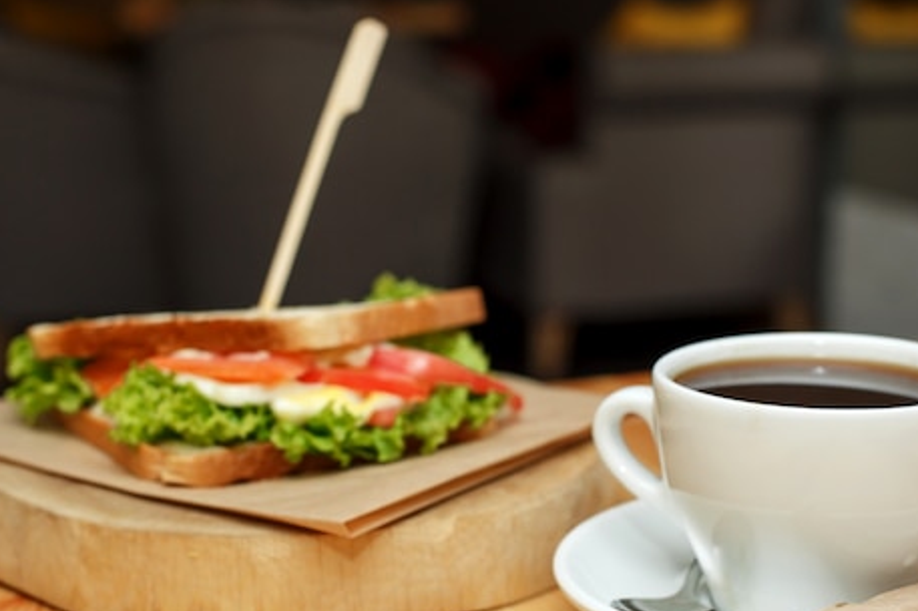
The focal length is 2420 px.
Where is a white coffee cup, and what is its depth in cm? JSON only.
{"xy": [802, 469], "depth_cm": 68.4}
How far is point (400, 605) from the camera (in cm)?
75.7
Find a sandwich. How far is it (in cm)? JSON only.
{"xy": [268, 384], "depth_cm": 82.3}
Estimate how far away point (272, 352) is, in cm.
83.9
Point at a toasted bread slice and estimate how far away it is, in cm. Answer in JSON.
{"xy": [260, 328], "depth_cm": 82.7}
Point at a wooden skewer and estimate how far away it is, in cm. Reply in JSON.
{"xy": [322, 147], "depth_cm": 81.6}
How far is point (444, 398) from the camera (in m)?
0.826
